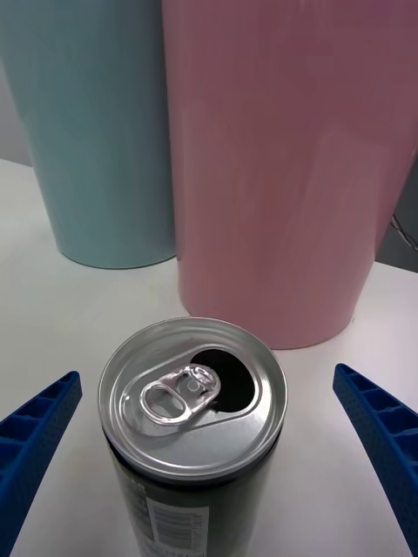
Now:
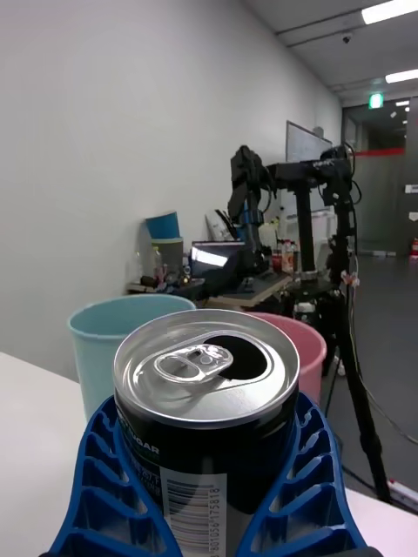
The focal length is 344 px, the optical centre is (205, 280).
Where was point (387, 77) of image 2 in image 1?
out of view
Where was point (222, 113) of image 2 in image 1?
out of view
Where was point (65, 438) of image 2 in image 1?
[14, 216]
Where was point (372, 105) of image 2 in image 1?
out of view
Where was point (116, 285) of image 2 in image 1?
hidden
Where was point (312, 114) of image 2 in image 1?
out of view
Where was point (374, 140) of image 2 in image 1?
out of view
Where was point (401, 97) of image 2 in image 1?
out of view
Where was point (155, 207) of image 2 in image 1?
out of view
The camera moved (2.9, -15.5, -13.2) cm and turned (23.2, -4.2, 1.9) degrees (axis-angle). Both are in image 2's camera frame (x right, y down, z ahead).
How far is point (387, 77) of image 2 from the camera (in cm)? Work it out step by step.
Same point in image 1: out of view, so can't triangulate
Depth ≈ 491.4 cm
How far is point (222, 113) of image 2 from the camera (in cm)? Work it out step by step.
Same point in image 1: out of view, so can't triangulate
Depth ≈ 269.0 cm
